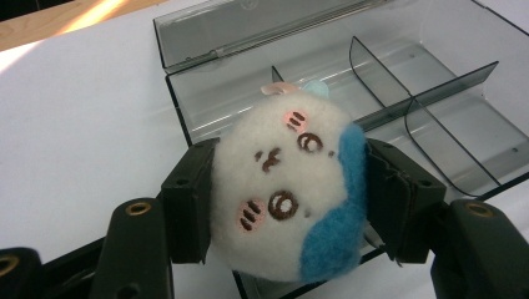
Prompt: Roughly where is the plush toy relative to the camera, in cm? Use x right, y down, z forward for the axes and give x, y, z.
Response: 0.7, 1.1, 7.0

